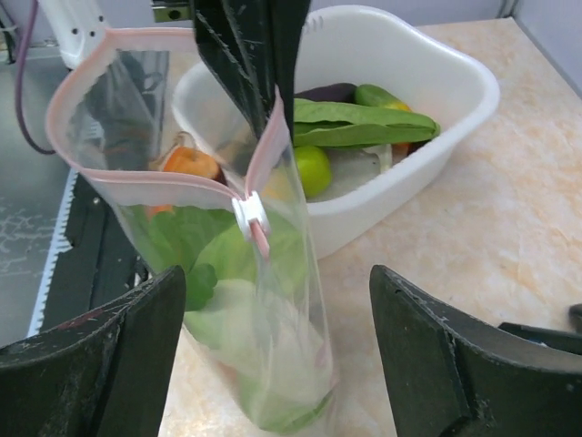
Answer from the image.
How far away from the viewer does the surface at column 115, row 337 sit, in inches?
=> About 3.4 inches.
Tell which is farther away: the surface at column 20, row 146 or the surface at column 369, row 228.
=> The surface at column 20, row 146.
Is the distance from the camera to the surface at column 138, row 364 smaller than the distance from the camera to the surface at column 528, row 183? (yes/no)
=> Yes.
How far away from the viewer does the surface at column 454, row 205 sit, in inches?
=> About 21.3 inches.
